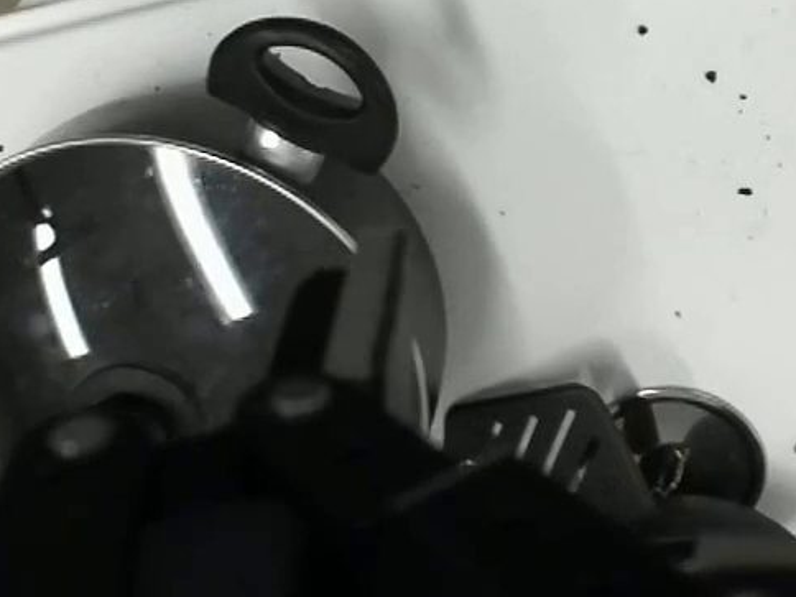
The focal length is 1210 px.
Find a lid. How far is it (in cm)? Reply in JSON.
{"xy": [114, 285], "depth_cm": 53.3}
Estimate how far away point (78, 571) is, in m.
0.09
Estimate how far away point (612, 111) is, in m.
0.58
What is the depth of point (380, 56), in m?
0.59
